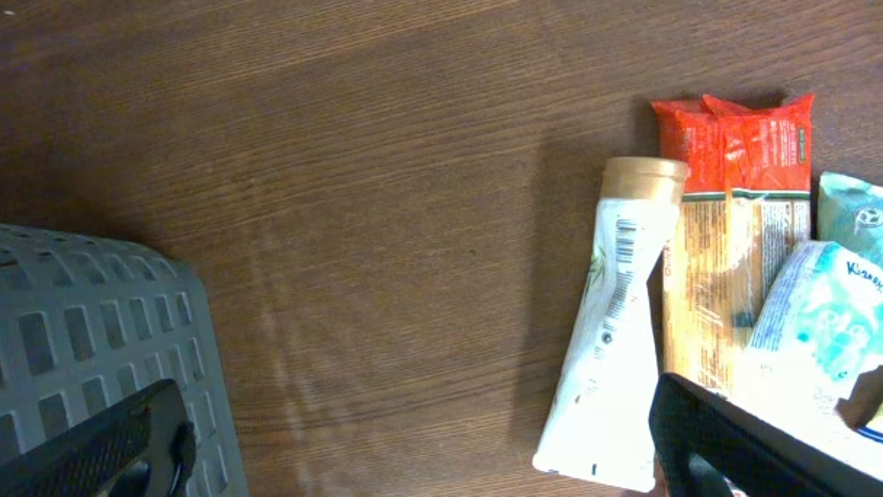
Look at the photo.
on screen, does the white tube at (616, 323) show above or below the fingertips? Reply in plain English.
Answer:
The white tube at (616, 323) appears above the fingertips in the picture.
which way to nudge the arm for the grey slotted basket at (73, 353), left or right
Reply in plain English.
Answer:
Left for the grey slotted basket at (73, 353).
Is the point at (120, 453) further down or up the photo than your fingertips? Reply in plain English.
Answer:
The point at (120, 453) is further down in the photo.
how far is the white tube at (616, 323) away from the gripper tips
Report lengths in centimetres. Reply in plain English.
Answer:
It's 23 cm.
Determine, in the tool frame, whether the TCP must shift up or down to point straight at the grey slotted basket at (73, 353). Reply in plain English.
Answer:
Move the gripper down.
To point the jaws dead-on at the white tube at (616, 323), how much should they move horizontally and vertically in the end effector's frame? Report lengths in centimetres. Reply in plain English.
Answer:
You'd move 12 cm to the right and 10 cm down.
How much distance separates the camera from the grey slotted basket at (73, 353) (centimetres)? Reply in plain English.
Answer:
The depth is 21 cm.
